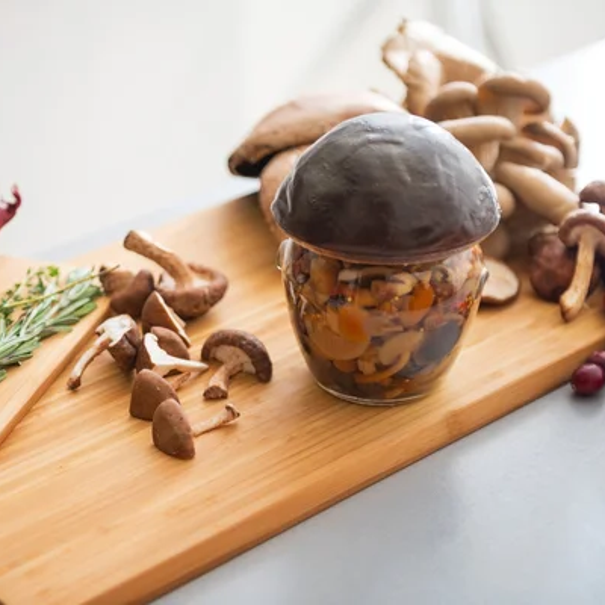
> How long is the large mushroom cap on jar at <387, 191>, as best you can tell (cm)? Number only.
10.3
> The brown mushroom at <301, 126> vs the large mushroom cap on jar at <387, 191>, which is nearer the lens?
large mushroom cap on jar
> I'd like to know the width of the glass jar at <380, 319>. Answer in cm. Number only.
8.9
